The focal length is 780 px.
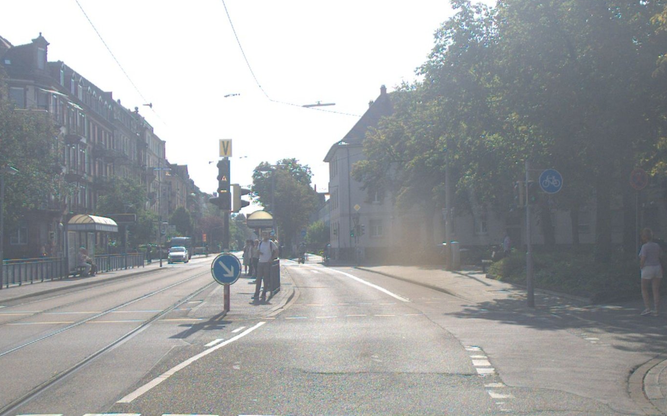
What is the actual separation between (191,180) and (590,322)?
894 cm

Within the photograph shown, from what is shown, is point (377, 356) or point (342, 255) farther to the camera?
point (342, 255)

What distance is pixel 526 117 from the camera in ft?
78.5

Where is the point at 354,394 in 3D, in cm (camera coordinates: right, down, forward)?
(22, 184, 804)

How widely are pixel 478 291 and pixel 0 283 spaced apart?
16.2 metres

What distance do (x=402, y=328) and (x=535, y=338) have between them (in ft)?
8.69

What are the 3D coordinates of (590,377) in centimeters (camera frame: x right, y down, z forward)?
(298, 188, 906)

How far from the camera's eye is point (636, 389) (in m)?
8.52

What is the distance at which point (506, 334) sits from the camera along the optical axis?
13.2 meters

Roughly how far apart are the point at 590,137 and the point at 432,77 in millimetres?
5277

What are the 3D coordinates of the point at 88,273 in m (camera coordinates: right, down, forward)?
(-11.87, 3.05, 37.79)

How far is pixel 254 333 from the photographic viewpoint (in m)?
13.6

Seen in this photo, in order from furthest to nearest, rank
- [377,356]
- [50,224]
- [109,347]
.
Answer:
[50,224] → [109,347] → [377,356]

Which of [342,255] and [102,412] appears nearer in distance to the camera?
[102,412]

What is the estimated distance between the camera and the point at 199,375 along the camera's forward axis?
9.15 meters

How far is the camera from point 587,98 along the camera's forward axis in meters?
22.5

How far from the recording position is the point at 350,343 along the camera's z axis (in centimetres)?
1216

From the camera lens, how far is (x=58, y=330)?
14.5 meters

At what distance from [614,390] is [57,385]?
6.05 metres

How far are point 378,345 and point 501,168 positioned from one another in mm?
14185

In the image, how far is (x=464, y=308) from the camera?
63.6ft

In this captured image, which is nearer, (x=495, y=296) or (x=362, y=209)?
(x=495, y=296)

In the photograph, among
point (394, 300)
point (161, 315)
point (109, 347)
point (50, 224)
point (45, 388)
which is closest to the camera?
point (45, 388)
